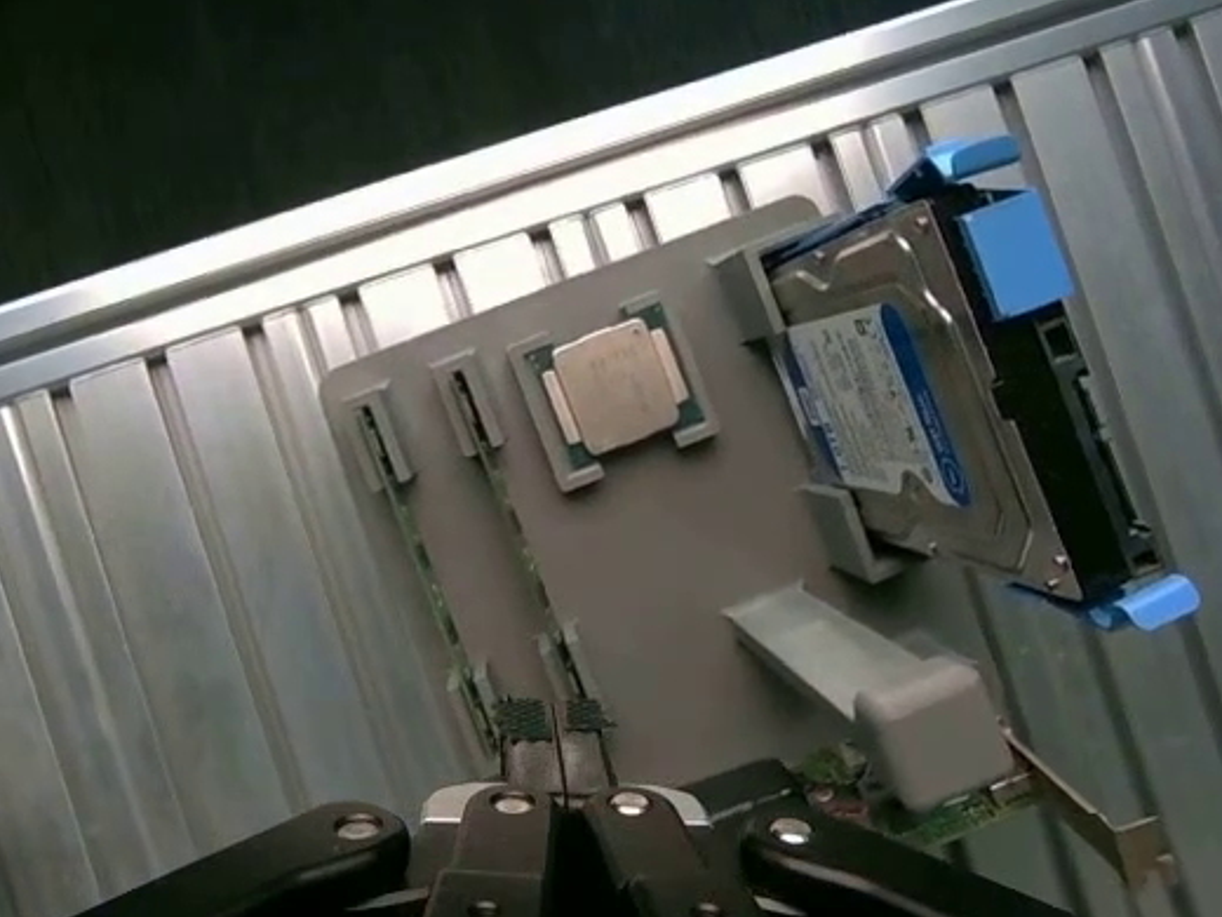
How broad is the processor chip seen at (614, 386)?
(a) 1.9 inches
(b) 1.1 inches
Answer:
(a) 1.9 inches
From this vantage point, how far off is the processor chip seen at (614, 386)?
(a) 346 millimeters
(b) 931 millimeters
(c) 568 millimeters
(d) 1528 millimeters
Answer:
(a) 346 millimeters
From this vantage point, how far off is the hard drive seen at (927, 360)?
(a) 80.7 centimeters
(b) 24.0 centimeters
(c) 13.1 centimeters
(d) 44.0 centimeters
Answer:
(b) 24.0 centimeters
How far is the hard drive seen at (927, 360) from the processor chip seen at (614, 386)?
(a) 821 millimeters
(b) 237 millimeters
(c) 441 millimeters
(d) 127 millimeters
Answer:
(d) 127 millimeters
